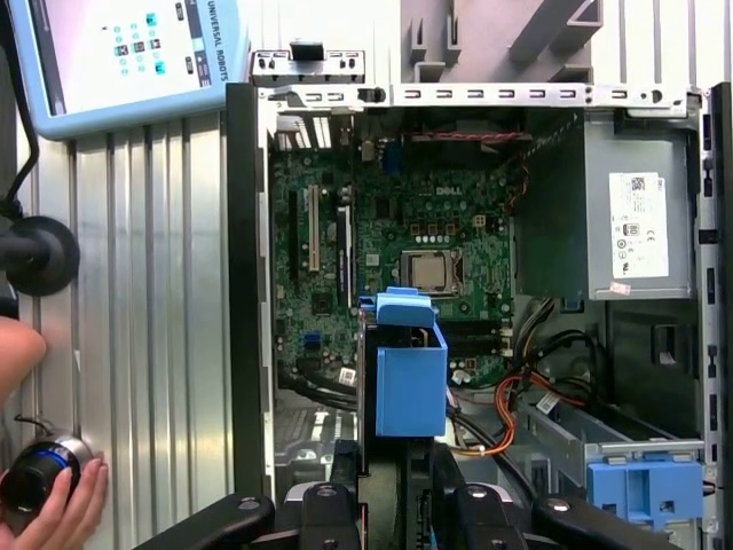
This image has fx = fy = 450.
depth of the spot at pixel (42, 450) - 44.5 cm
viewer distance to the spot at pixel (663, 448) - 32.2 cm
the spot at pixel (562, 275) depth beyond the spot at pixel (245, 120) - 6.3 cm
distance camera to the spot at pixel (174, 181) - 47.5 cm
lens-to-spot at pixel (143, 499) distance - 47.4 cm
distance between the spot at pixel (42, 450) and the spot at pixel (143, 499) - 11.0 cm
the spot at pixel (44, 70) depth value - 44.8 cm
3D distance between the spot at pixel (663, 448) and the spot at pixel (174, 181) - 49.7 cm
